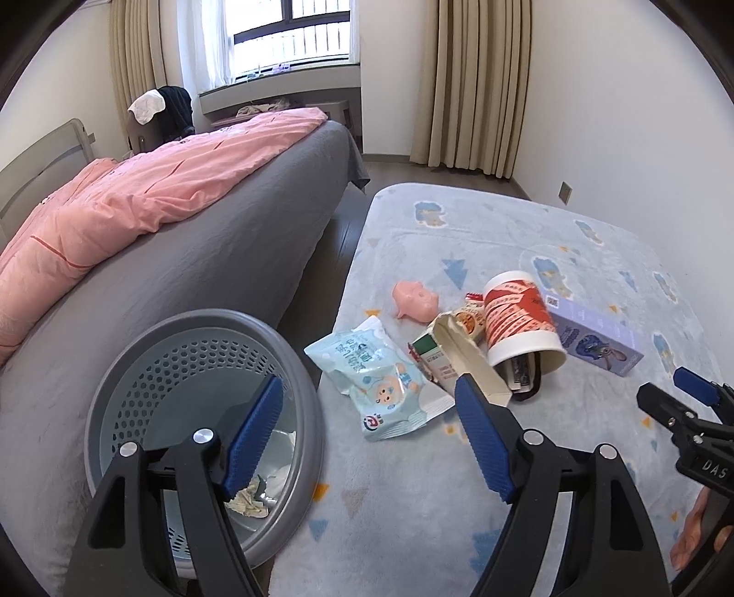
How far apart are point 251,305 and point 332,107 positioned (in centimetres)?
183.6

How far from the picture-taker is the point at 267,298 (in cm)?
53.7

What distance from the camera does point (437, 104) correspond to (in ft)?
4.397

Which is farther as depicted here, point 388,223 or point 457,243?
point 388,223

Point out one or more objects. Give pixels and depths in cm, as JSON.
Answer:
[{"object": "grey perforated bin", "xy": [206, 413], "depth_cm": 34.7}, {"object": "pale blue blanket", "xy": [430, 490], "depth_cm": 17.3}, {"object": "grey bed", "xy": [183, 285], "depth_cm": 33.1}, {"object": "light blue snack bag", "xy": [380, 381], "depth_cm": 20.9}, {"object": "pink pig toy", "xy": [415, 301], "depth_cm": 26.3}, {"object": "torn cream carton", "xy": [467, 358], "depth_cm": 19.1}]

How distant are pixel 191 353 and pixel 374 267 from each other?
0.248 m

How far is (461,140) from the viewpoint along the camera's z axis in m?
1.501

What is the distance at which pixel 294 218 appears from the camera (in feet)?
2.040

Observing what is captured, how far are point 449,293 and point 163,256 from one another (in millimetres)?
403

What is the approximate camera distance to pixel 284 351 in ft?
0.762

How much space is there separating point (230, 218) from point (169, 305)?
198 millimetres

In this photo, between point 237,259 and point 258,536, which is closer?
point 258,536

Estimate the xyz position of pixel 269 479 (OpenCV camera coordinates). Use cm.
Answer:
(-15.5, 25.9, 36.7)

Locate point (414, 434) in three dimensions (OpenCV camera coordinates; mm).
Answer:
(36, 94, 204)

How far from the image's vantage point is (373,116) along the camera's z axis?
158.8cm

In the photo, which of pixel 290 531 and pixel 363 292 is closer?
pixel 290 531

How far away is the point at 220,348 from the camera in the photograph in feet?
0.974

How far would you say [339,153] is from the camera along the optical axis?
878mm
